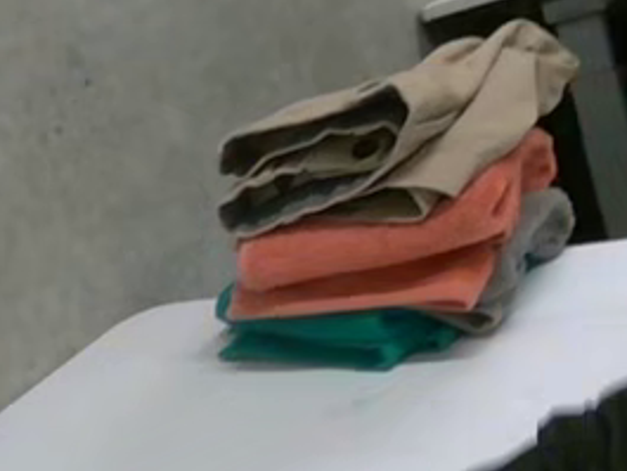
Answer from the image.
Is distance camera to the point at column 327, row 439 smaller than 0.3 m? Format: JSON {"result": false}
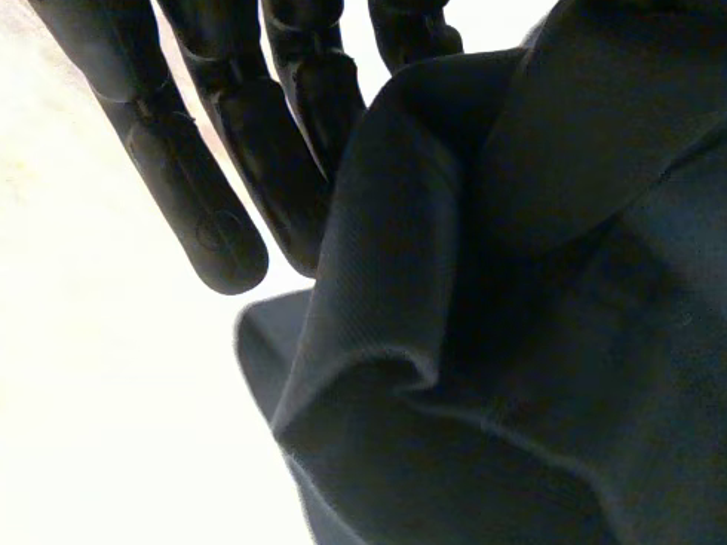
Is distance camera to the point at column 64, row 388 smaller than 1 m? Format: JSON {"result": true}
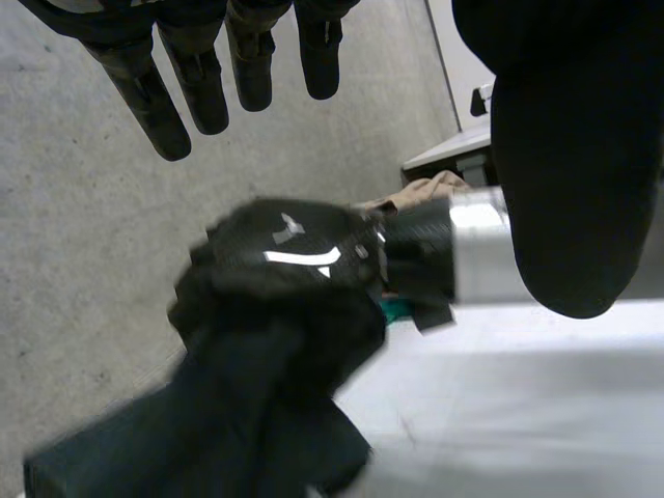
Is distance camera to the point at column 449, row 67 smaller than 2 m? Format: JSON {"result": false}
